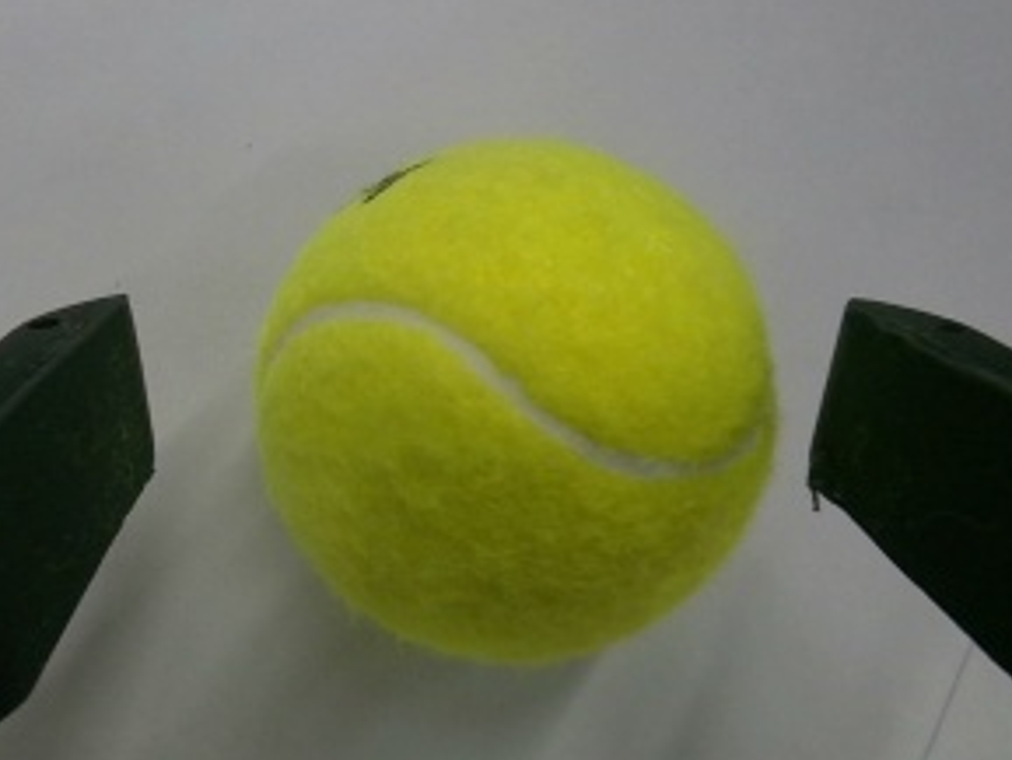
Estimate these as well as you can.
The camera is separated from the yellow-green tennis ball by 7.2cm.
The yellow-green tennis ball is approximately 5.7cm in width.
